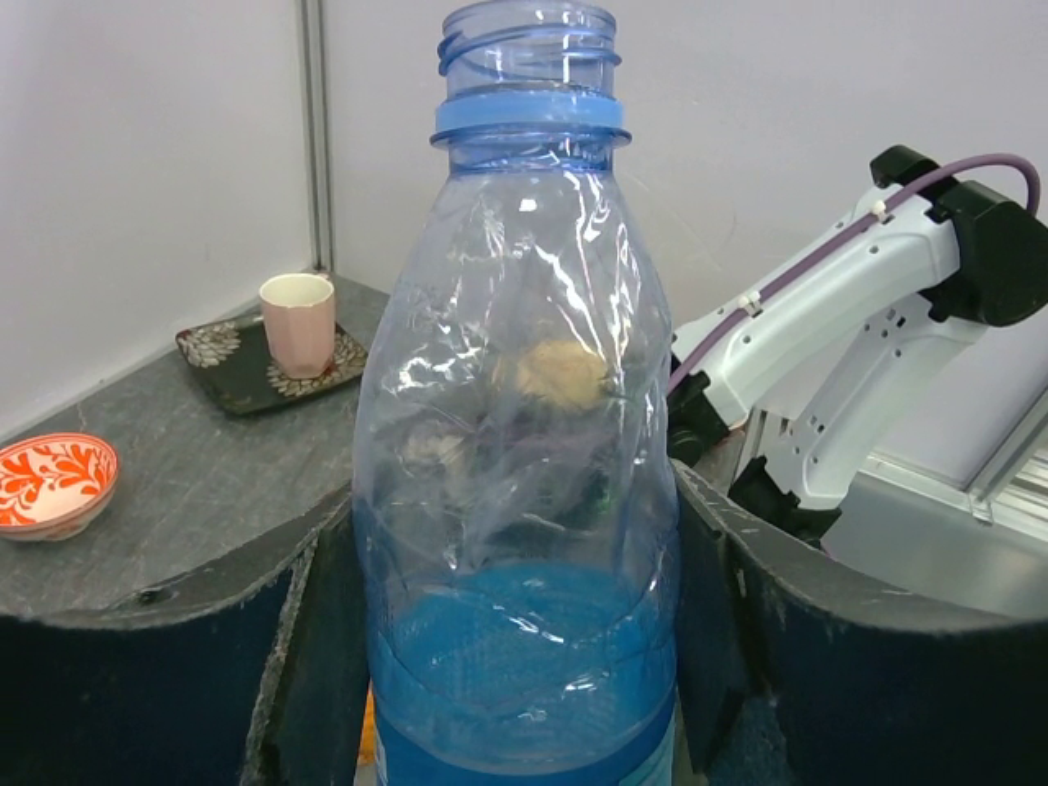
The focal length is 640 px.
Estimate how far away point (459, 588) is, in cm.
9.6
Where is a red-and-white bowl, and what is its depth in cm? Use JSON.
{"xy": [56, 475], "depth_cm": 60.3}
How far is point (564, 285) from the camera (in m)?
0.095
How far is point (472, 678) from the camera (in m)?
0.096
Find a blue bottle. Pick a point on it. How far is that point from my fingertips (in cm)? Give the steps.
Where the fingertips would meet: at (526, 475), depth: about 14.9 cm
Blue bottle: at (514, 498), depth: about 9.5 cm
Ahead = object depth - fingertip depth = 9.5 - 14.9 = -5.4 cm
Right of the fingertips: about -0.1 cm
Down from the fingertips: about -0.3 cm
Straight-line distance = sqrt(ahead^2 + right^2 + down^2) = sqrt((-5.4)^2 + (-0.1)^2 + (-0.3)^2) = 5.4 cm
